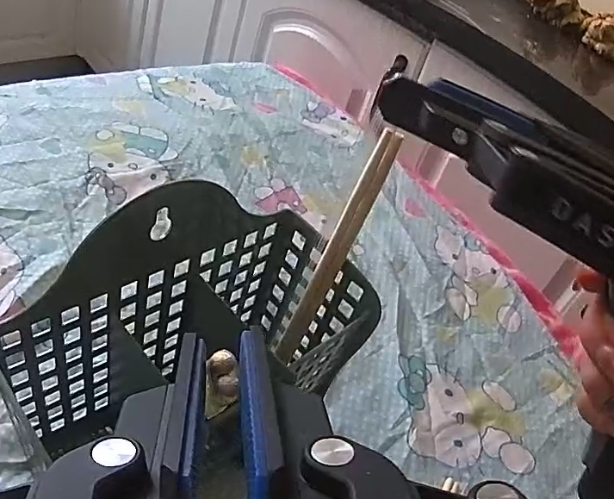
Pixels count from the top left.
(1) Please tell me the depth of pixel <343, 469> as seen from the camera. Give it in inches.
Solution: 2.9 in
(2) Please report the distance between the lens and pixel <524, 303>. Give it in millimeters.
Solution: 489 mm
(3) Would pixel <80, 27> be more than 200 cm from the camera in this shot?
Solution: no
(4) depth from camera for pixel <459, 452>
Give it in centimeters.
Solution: 35.4 cm
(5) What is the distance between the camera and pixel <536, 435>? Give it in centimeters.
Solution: 38.4 cm
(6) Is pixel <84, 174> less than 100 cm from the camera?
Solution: yes
